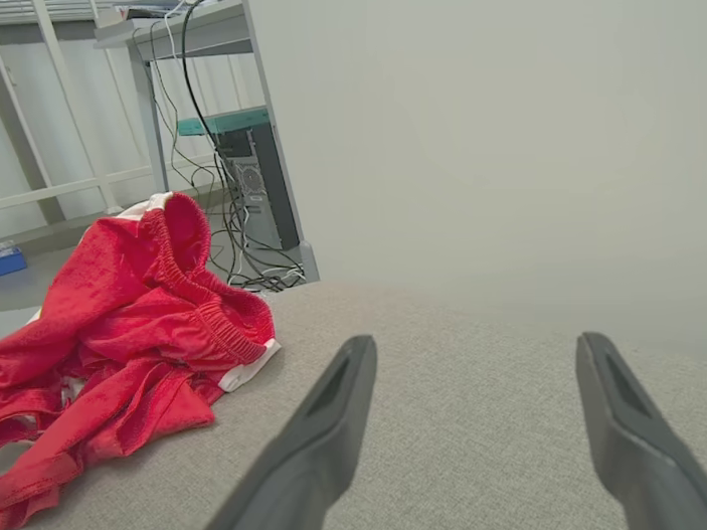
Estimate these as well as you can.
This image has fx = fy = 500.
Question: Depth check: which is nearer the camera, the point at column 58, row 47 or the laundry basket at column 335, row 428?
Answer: not in this picture

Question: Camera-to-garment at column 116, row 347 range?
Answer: approx. 0.408 m

